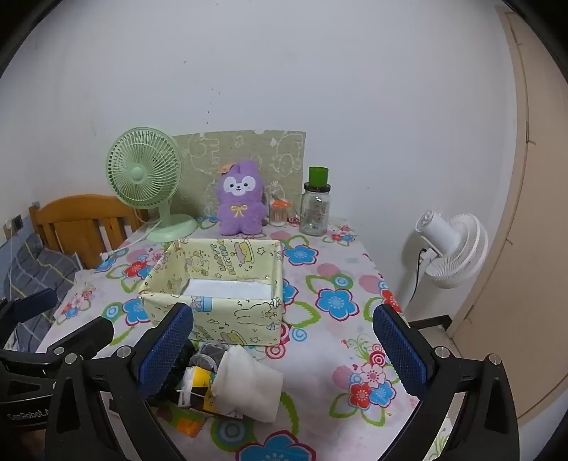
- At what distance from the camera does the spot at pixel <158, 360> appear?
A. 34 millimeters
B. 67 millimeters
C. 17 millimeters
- B. 67 millimeters
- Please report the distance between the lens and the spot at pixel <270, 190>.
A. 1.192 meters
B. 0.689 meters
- B. 0.689 meters
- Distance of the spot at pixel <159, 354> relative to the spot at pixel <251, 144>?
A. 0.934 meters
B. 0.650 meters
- B. 0.650 meters
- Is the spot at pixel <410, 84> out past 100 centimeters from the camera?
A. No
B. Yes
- A. No
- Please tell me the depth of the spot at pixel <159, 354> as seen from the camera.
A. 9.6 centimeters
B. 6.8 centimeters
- B. 6.8 centimeters
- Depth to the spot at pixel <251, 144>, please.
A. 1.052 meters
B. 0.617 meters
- B. 0.617 meters
